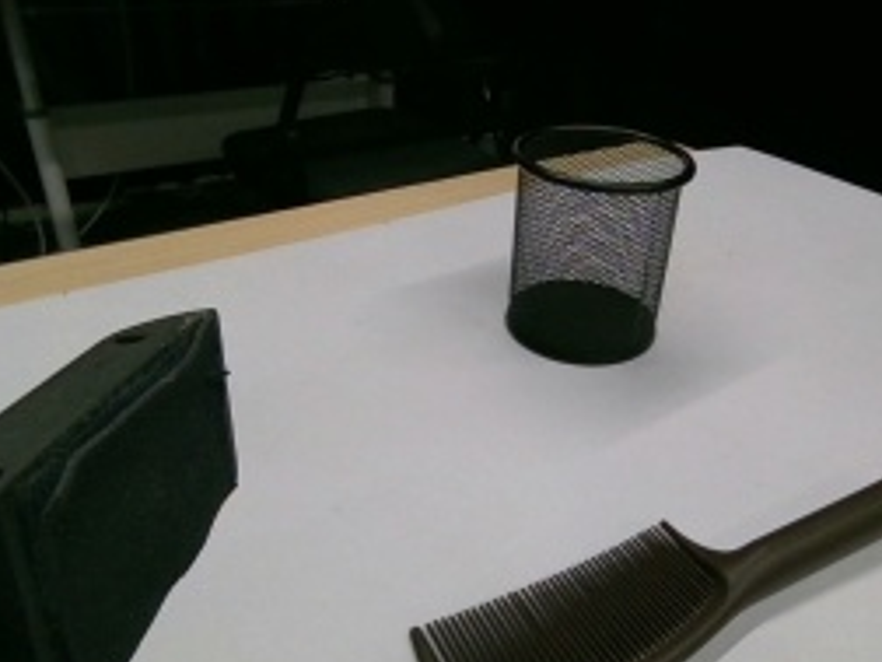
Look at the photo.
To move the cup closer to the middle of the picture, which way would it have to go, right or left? left
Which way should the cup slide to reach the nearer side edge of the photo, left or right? right
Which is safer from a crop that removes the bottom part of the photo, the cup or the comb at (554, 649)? the cup
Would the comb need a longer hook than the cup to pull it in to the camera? no
